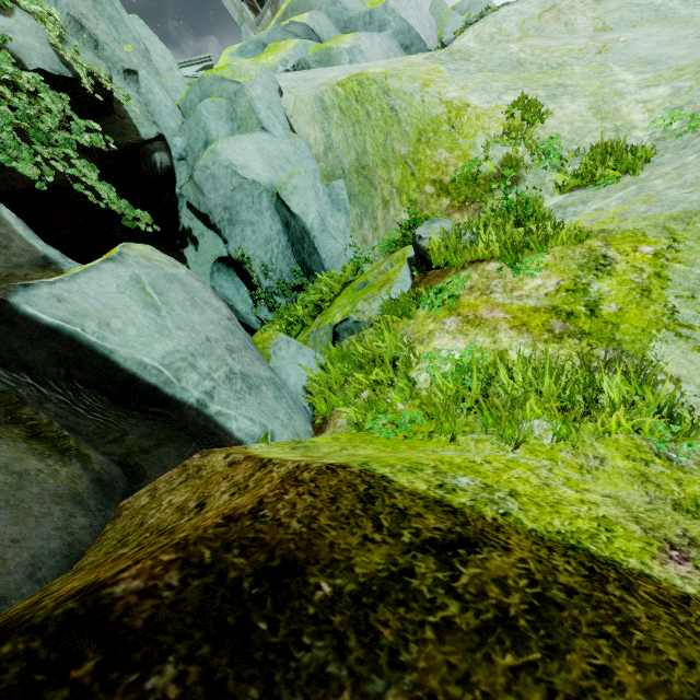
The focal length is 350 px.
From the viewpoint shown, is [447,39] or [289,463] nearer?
[289,463]

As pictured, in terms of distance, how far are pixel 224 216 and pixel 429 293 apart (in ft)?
22.5

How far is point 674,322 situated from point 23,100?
27.3 feet

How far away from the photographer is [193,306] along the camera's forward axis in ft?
10.1

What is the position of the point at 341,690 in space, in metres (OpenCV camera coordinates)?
(-0.02, 0.68, 0.70)

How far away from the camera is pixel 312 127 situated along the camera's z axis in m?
9.29

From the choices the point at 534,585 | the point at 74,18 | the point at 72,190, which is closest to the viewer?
the point at 534,585

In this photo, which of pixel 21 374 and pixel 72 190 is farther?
pixel 72 190

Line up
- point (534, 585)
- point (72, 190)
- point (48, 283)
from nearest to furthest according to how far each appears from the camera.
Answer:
point (534, 585), point (48, 283), point (72, 190)

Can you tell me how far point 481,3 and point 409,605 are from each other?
3039cm

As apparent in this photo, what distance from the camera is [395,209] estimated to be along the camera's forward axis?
27.6 ft

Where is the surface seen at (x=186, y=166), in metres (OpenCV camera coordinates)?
(-4.39, -4.92, 9.40)

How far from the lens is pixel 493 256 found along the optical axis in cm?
464

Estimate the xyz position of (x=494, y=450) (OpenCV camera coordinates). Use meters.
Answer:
(0.93, 0.64, 2.25)

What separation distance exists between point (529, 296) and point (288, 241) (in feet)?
23.0

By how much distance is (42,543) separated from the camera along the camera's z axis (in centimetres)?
121

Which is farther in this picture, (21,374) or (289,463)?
(21,374)

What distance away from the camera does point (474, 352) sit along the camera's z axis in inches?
124

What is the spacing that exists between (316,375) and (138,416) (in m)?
1.96

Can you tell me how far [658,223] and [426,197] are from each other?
476 centimetres

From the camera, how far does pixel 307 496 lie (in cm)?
109

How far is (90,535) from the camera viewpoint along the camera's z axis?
1371 mm

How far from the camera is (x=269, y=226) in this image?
906 cm
